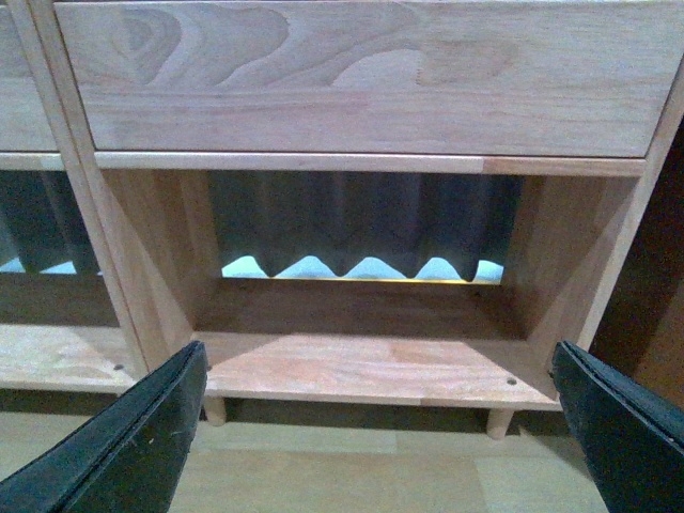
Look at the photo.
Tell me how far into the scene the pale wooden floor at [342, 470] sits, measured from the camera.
Roughly 64cm.
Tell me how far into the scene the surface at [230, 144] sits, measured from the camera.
Roughly 37cm.
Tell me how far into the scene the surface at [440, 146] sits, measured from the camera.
Roughly 36cm.
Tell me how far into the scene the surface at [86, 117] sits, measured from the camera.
Roughly 36cm.
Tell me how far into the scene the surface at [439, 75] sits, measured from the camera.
Roughly 33cm.
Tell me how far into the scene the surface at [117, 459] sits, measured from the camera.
Roughly 7cm.
